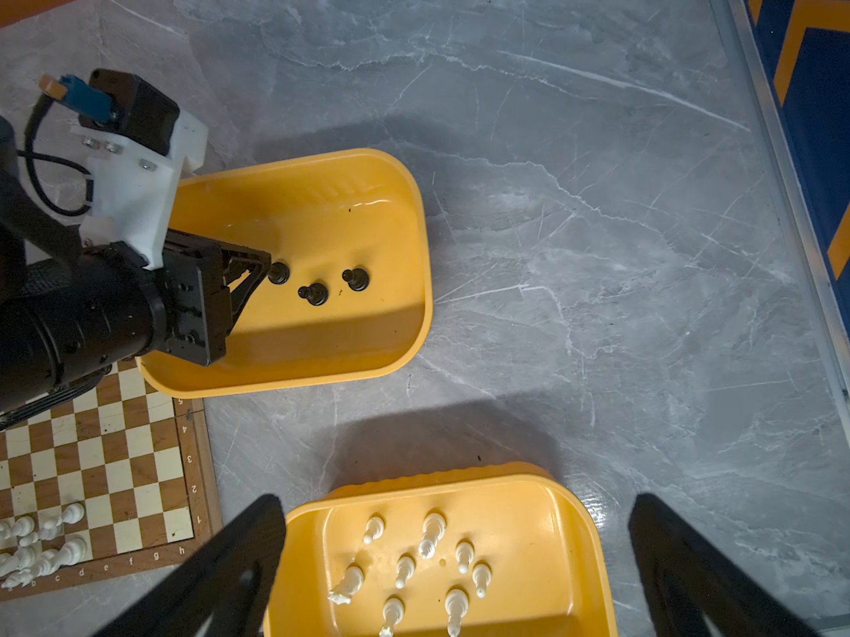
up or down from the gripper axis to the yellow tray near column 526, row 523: down
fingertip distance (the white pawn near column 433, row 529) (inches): 9.4
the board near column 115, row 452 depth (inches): 13.1
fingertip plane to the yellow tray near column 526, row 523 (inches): 5.2
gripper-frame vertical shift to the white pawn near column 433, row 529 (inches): down: 7.9
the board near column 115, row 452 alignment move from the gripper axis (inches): left: 12.4 / down: 6.9
